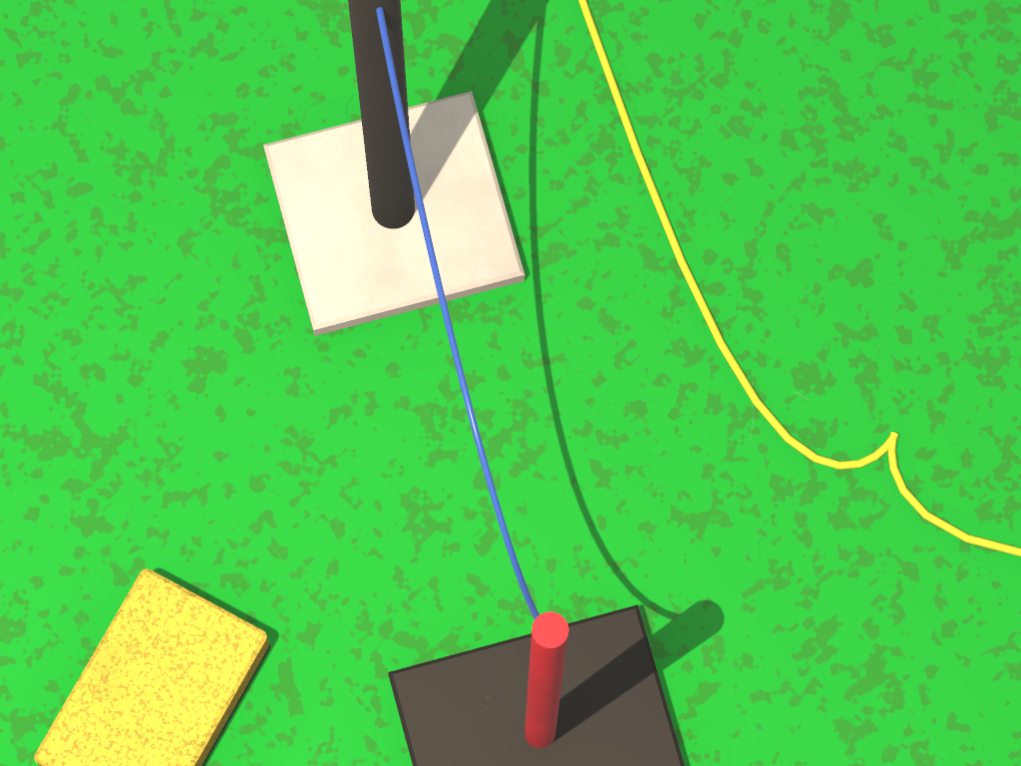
Input: How much distance separates the camera from pixel 612,627? Tell me briefly.
Output: Approximately 1.62 meters.
Input: Not the pixel distance, the real one: how far is pixel 498,322 from pixel 612,627? Tell me briefly.
Output: About 0.17 meters, straight-line.
Input: Let me know the depth of pixel 579,651. Tell me briefly.
Output: 1.61 meters or so.
